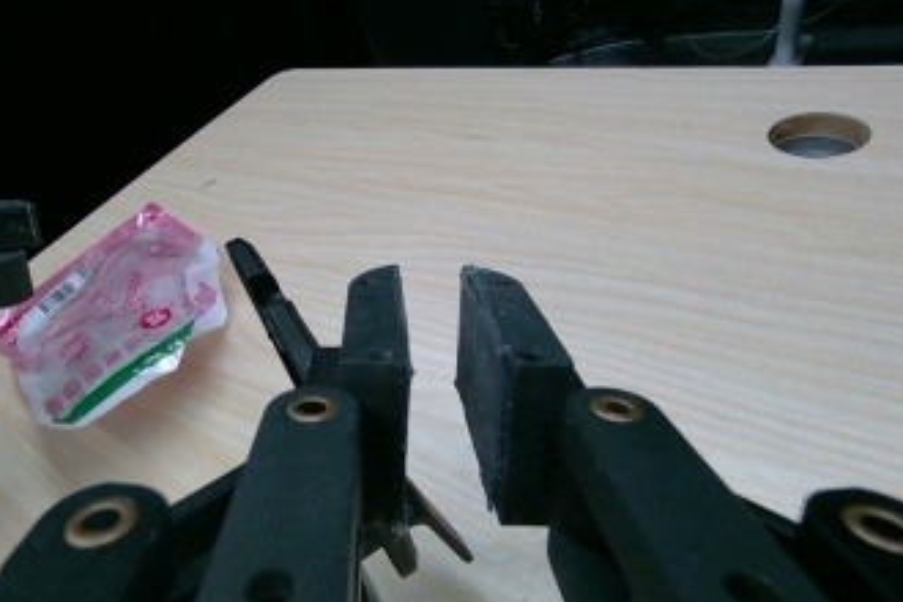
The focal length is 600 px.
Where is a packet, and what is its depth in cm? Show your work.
Location: (108, 313)
Edges: (21, 390), (215, 247)
Span in pixels = √((215 - 21)² + (390 - 247)²) = 241 px
True span ≈ 14.5 cm
Distance from the camera = focal length × true span / span in pixels = 600 × 14.5 / 241 = 36.1 cm
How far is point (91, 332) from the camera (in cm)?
37.1
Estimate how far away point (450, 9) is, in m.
1.55
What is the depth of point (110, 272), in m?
0.42
